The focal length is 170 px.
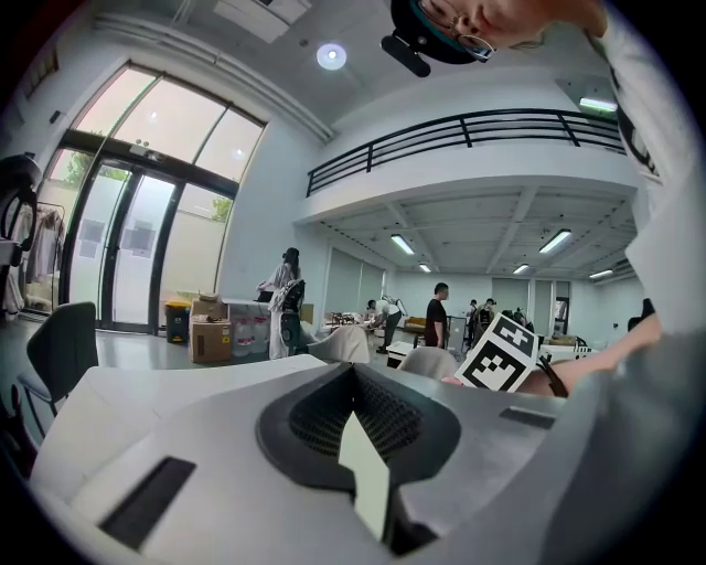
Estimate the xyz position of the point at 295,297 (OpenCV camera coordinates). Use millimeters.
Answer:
(-715, 189, 2066)

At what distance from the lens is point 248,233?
2605 mm

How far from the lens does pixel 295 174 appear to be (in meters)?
3.169

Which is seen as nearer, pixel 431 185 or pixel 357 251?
pixel 431 185

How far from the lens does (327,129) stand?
3103 mm

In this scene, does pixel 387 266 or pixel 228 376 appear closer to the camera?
pixel 228 376

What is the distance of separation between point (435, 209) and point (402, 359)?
2446 mm

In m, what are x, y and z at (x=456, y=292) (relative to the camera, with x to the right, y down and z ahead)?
(3.640, 0.360, 5.243)

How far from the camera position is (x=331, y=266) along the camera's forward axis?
4.366 m

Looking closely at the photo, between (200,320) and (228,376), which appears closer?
(228,376)

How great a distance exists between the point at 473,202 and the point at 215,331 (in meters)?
4.042

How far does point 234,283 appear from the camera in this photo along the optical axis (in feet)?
8.097

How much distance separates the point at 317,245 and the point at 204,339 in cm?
289.8

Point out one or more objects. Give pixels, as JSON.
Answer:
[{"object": "sheet", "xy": [366, 486]}]

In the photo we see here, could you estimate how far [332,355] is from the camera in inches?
46.61

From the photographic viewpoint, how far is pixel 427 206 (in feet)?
8.365

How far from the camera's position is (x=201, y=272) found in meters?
2.188

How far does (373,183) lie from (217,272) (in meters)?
2.823
